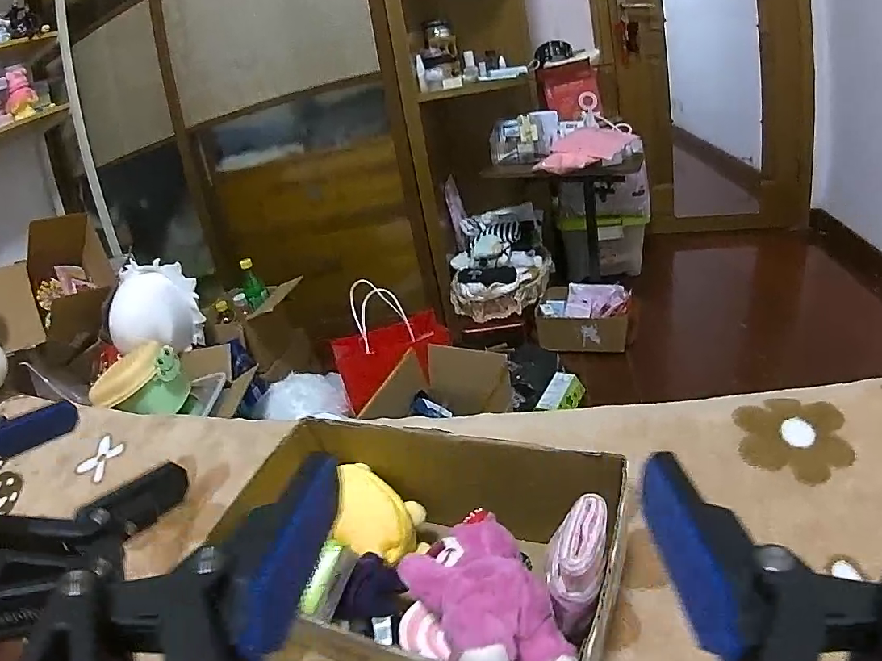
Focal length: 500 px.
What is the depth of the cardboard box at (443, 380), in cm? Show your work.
Real size: about 22.7 cm
Endpoints: (383, 383), (509, 378)
Size in the image = sqrt((509 - 383)^2 + (383 - 378)^2) = 126 px
Distance from the camera = focal length * real size / size in the image = 500 * 22.7 / 126 = 90.1 cm
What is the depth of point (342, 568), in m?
0.267
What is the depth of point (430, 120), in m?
1.263
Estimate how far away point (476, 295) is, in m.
1.277
